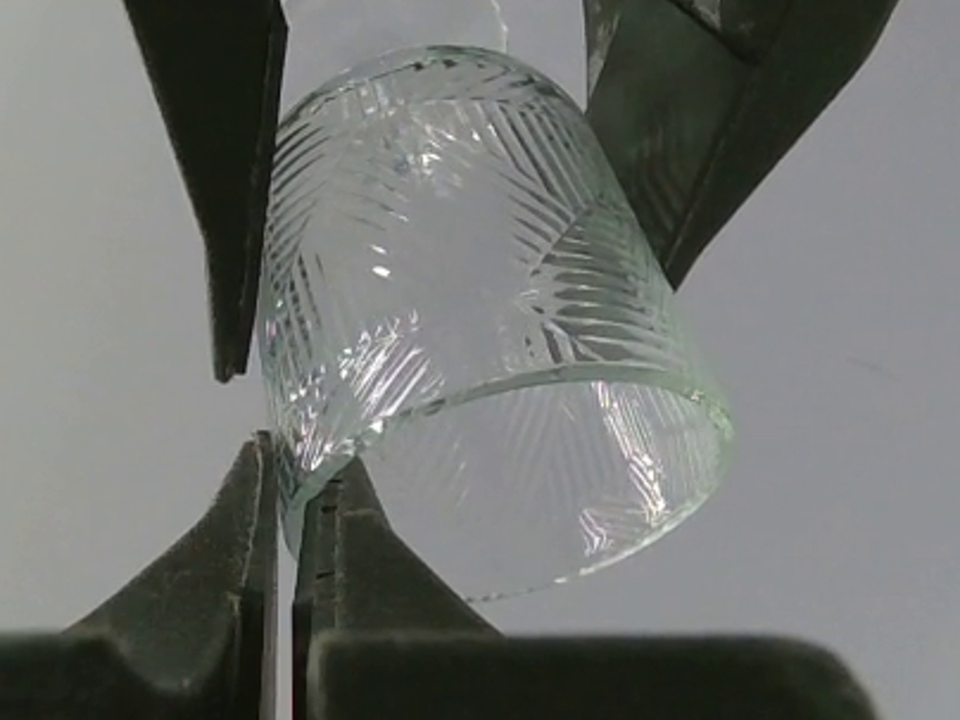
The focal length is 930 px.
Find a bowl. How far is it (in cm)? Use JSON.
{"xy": [476, 317], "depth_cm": 12.5}
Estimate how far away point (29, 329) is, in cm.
57.7
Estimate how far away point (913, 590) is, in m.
0.487
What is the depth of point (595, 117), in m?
0.180
